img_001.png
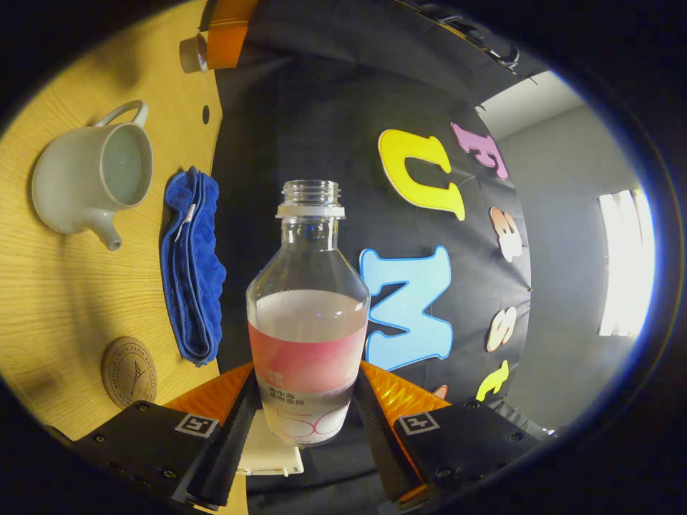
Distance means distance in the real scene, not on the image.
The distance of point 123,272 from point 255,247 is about 33.9 centimeters.
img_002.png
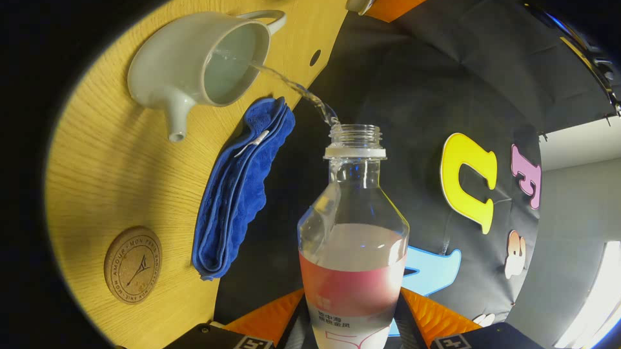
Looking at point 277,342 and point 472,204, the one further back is point 472,204.
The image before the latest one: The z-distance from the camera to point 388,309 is 55.5 centimeters.
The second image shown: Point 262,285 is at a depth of 41.0 centimeters.
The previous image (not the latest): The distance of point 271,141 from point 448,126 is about 62.8 centimeters.
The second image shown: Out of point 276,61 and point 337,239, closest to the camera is point 337,239.
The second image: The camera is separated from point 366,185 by 9.1 centimeters.
